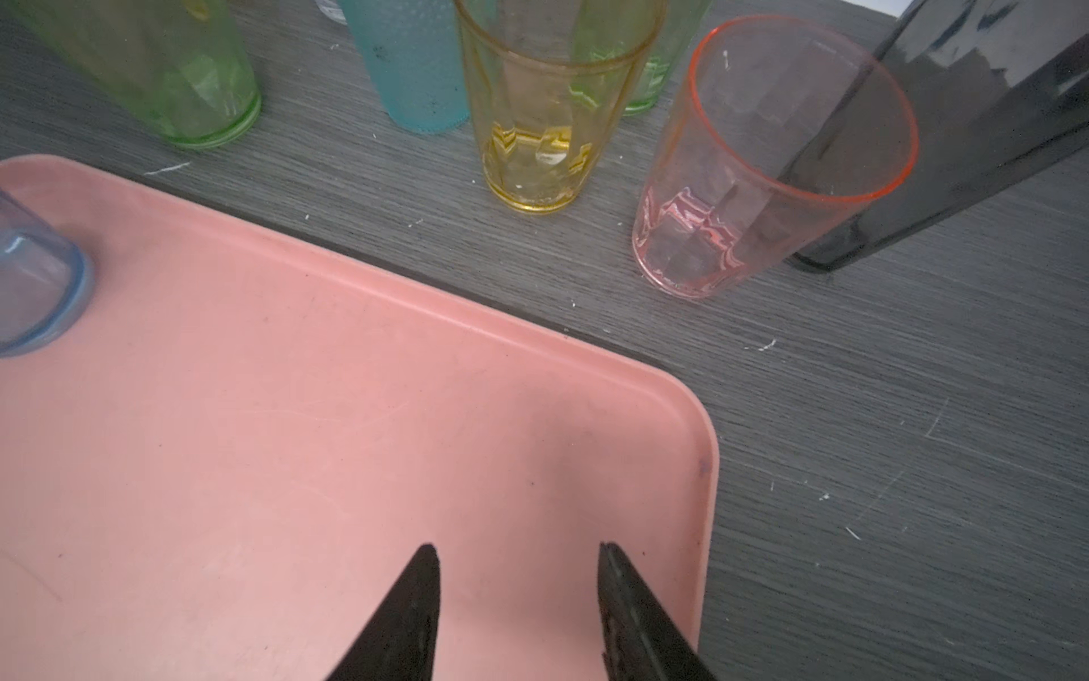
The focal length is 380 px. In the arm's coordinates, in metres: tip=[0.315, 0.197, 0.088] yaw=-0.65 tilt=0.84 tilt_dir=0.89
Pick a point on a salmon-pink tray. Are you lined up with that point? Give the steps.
Salmon-pink tray: at (277, 417)
Spot straight below the gripper: (514, 537)
Gap right in the image ~ -0.107 m
Gap up in the image ~ 0.048 m
Image right, in the arm's axes = (cos(yaw), sin(yaw)) = (cos(-0.65), sin(-0.65)) = (0.796, -0.605)
Image up, in the arm's axes = (-sin(yaw), cos(yaw)) = (0.605, 0.796)
Move = gap right * image right + gap up * image up = -0.107 * (0.796, -0.605) + 0.048 * (0.605, 0.796) = (-0.056, 0.103) m
Goal = tip + move = (0.315, 0.197) + (-0.056, 0.103) = (0.259, 0.300) m
Length of the move = sqrt((-0.056)**2 + 0.103**2) = 0.117 m
Lined up (within 0.02 m)? 0.117 >= 0.02, so no
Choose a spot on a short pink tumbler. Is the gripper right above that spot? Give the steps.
Short pink tumbler: at (784, 88)
Spot straight below the gripper: (514, 537)
Gap right in the image ~ 0.117 m
Gap up in the image ~ 0.169 m
Image right, in the arm's axes = (cos(yaw), sin(yaw)) = (cos(-0.65), sin(-0.65)) = (0.796, -0.605)
Image up, in the arm's axes = (-sin(yaw), cos(yaw)) = (0.605, 0.796)
Move = gap right * image right + gap up * image up = 0.117 * (0.796, -0.605) + 0.169 * (0.605, 0.796) = (0.195, 0.064) m
Goal = tip + move = (0.315, 0.197) + (0.195, 0.064) = (0.510, 0.261) m
Length of the move = sqrt(0.195**2 + 0.064**2) = 0.205 m
Lined up (within 0.02 m)? 0.205 >= 0.02, so no
